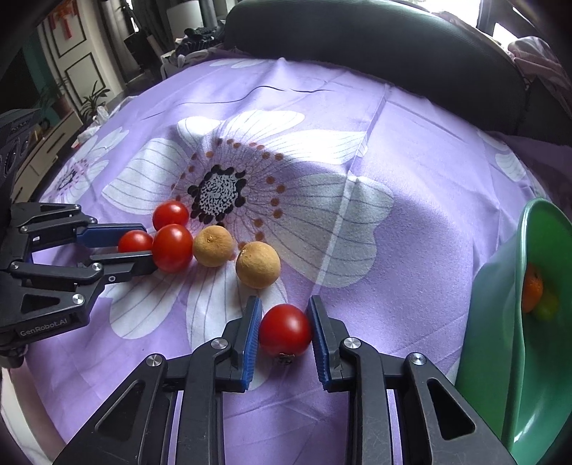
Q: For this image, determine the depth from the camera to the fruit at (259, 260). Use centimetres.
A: The fruit at (259, 260) sits about 12 centimetres away.
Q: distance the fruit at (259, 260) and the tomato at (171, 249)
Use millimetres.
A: Just about 56 millimetres.
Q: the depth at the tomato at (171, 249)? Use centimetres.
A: Maybe 12 centimetres.
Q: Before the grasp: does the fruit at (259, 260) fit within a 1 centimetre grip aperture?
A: no
